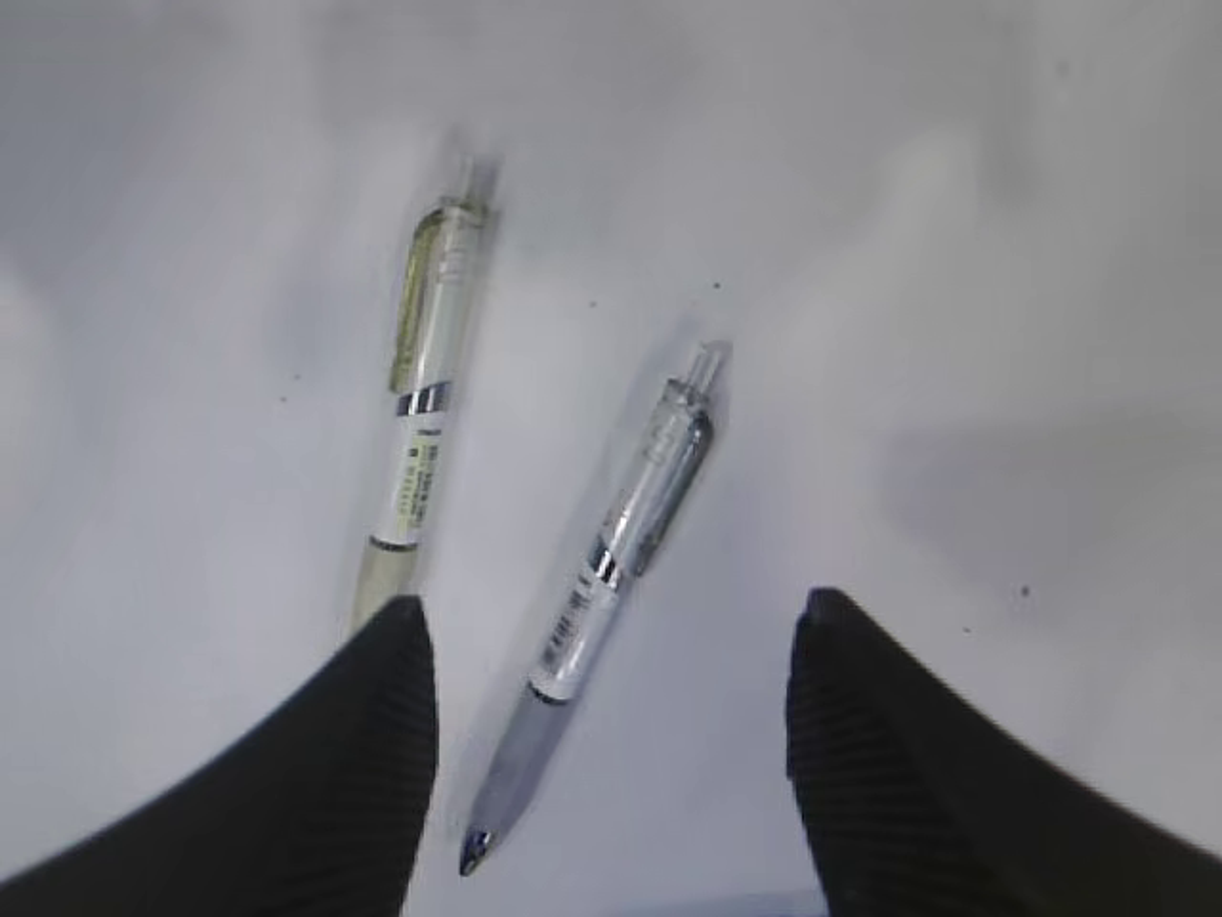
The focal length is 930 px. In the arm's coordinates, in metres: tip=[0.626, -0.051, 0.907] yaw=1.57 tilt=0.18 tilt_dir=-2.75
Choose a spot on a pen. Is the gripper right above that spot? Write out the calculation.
Pen: pixel (676, 440)
Where the gripper would land: (627, 409)
Error right in the picture ≈ 0.012 m
Error up in the picture ≈ -0.005 m
Picture right, in the arm's axes = (cos(yaw), sin(yaw)) = (cos(1.57), sin(1.57)) = (0.001, 1.000)
Picture up, in the arm's axes = (-sin(yaw), cos(yaw)) = (-1.000, 0.001)
Move = error right × picture right + error up × picture up = 0.012 × (0.001, 1.000) + (-0.005) × (-1.000, 0.001) = (0.005, 0.012) m
Target = tip + move = (0.626, -0.051) + (0.005, 0.012) = (0.631, -0.039) m
Length of the move = √(0.005² + 0.012²) = 0.013 m
Lined up (within 0.02 m)? 0.013 < 0.02, so yes
